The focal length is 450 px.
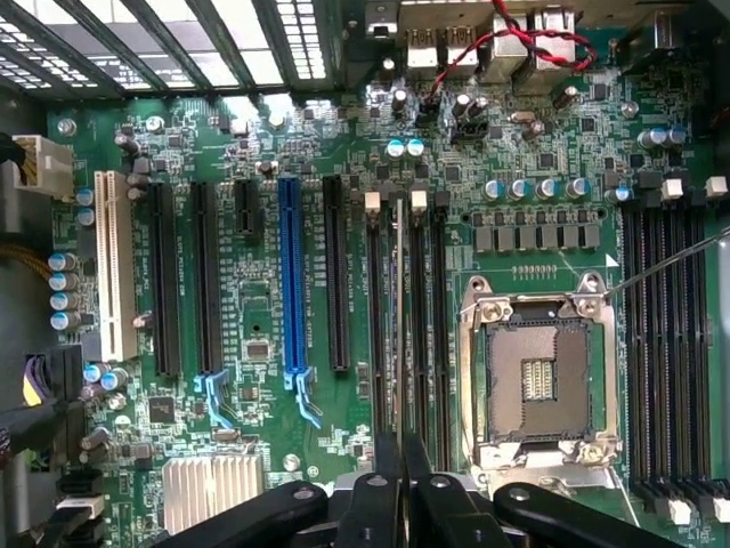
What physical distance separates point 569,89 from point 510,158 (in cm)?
3.9

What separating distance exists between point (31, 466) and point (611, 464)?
265 mm

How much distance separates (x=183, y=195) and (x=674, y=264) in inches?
9.43

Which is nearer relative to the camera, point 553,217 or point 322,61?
point 322,61

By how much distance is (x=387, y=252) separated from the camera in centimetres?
21.6

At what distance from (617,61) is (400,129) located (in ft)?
0.365

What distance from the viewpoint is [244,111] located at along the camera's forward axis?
21.6 cm

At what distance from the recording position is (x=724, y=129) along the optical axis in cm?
21.3

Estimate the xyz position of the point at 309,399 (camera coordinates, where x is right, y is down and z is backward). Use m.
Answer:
(-0.026, 0.058, -0.217)

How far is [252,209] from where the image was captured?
0.209 metres

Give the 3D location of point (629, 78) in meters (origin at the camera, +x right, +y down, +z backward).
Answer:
(0.130, -0.099, -0.218)

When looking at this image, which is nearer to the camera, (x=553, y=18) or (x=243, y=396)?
(x=553, y=18)

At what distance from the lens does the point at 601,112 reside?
0.218m

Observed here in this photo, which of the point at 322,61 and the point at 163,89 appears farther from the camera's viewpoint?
the point at 163,89

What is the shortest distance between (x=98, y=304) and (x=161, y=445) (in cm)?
7.5

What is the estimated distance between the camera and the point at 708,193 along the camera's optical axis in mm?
203

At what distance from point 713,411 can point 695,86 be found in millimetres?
160

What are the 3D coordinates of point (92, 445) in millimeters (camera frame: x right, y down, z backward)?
(-126, 77, -206)

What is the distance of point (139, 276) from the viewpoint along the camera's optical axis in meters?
0.215

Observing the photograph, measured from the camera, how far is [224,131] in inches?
8.49

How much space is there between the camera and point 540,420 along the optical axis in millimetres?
217
